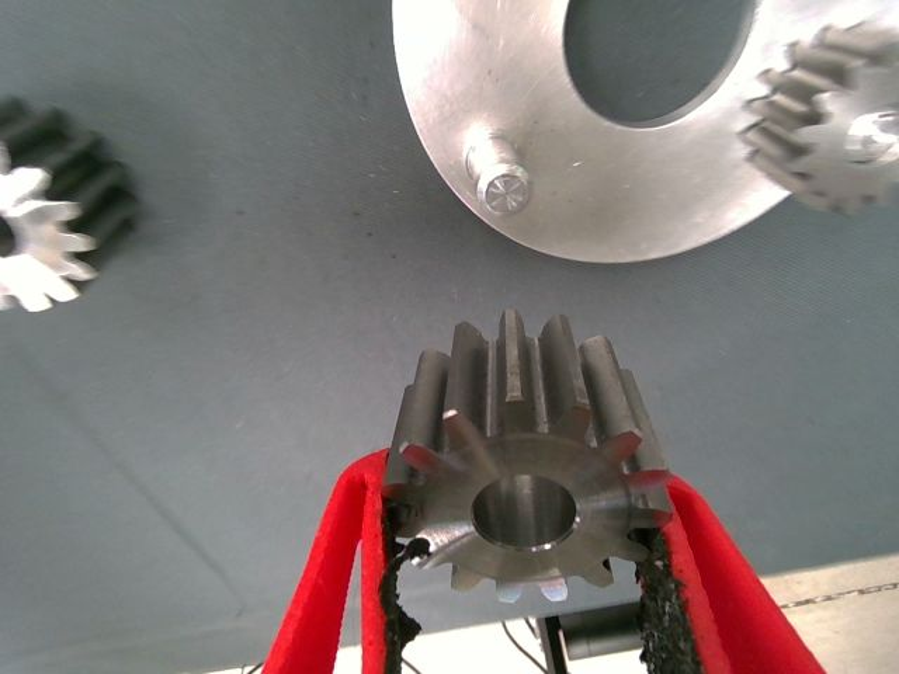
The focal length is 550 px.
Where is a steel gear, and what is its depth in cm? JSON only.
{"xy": [526, 464], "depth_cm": 7.6}
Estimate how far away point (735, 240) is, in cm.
19.3
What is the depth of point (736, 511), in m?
0.296
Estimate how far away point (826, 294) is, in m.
0.212
